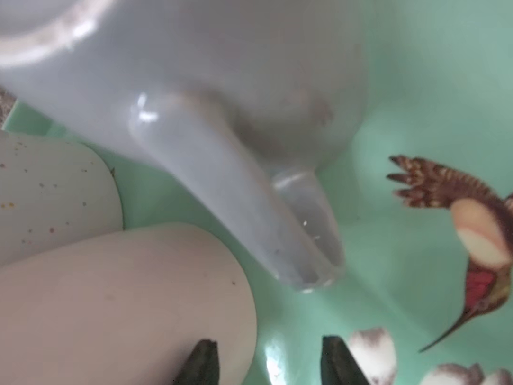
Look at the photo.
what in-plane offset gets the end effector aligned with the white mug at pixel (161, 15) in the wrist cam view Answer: 14 mm to the left, 87 mm up
